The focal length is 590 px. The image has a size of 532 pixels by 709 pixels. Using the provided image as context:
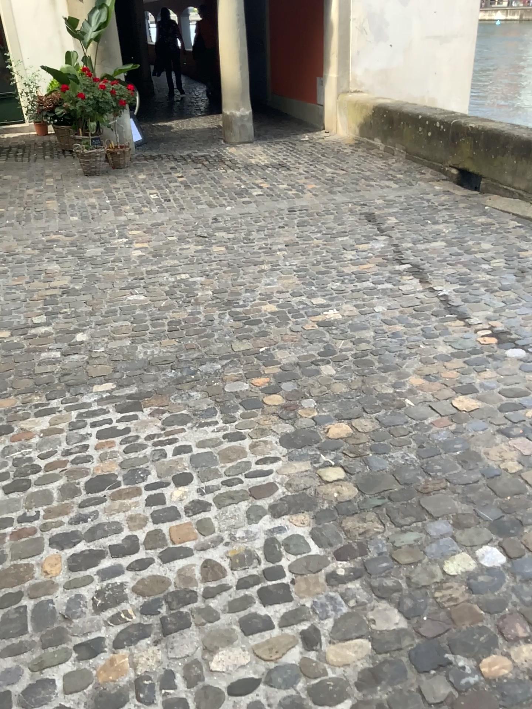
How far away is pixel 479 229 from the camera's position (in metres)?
4.97

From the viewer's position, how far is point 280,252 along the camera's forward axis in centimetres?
449

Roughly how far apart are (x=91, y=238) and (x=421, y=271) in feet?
8.66

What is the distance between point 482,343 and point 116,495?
207cm

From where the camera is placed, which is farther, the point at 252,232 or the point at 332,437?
the point at 252,232

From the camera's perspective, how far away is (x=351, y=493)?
215 cm

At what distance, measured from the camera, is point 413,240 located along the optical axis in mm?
4699

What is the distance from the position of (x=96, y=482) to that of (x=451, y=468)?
4.44 ft

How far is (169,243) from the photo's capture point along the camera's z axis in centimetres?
467

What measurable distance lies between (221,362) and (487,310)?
1687 mm

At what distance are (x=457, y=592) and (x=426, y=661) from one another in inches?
10.2

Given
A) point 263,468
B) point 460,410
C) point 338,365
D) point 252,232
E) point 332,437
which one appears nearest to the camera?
point 263,468

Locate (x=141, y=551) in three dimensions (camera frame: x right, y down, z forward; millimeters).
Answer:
(-401, 664, 1907)

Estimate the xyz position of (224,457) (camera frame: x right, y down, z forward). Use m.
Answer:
(-0.16, 0.44, 2.34)

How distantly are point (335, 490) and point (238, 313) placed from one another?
160 cm

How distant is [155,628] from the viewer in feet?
5.47

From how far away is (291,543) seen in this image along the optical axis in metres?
1.94

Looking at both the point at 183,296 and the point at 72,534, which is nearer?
the point at 72,534

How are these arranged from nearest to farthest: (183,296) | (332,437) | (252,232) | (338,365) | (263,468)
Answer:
1. (263,468)
2. (332,437)
3. (338,365)
4. (183,296)
5. (252,232)

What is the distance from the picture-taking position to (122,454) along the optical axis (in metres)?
2.36

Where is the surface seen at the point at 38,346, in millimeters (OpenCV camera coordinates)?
(-1228, -3, 3189)

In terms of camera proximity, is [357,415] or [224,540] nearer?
[224,540]

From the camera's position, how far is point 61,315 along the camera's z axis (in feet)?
11.6
